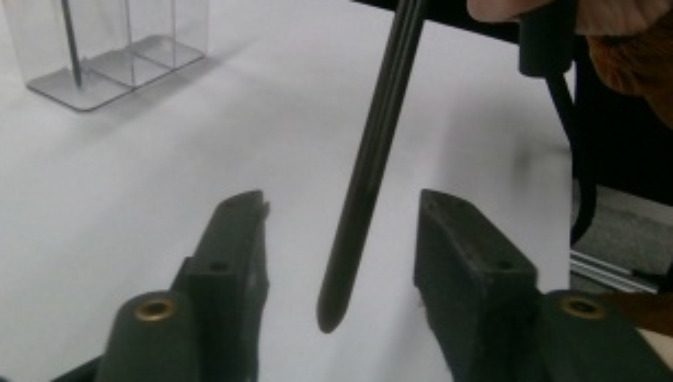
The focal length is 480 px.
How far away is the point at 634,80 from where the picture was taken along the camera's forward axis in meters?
0.295

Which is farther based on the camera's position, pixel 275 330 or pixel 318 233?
pixel 318 233

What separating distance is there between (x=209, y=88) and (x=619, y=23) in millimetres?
249

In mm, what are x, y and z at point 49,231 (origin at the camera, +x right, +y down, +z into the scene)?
(-132, 19, 208)

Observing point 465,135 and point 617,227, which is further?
point 617,227

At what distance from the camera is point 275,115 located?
326mm

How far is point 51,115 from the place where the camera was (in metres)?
0.278

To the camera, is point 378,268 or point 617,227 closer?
point 378,268

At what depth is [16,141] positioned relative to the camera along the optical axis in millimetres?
252

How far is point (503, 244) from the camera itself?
3.26 inches

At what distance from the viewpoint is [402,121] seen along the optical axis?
35.1 cm

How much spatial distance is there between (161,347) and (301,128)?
0.874 feet

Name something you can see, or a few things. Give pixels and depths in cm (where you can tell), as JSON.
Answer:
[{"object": "organizer", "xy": [106, 12], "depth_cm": 26.9}, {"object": "brush handle", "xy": [380, 124]}]

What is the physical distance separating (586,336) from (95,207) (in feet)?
0.724

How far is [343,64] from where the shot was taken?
1.345 ft

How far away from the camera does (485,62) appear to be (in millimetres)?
472

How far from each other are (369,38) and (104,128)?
0.279 meters

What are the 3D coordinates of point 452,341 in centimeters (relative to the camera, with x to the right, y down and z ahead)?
(2.1, 2.7, 8.7)
